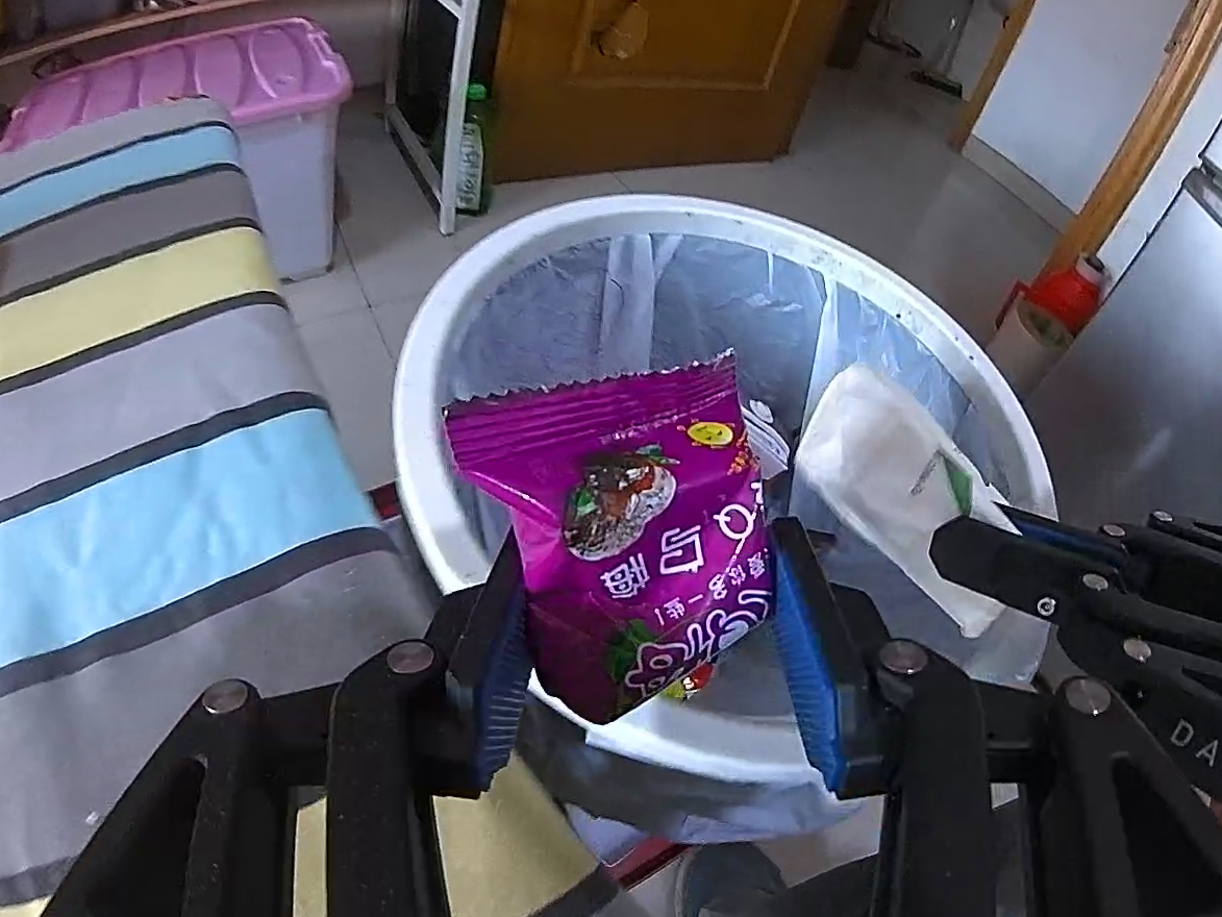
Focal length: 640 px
* **estimated width of the glossy purple snack packet at (639,525):** 0.04 m
* **the white plastic-lined round bin at (441,348) depth from viewpoint:** 0.19 m
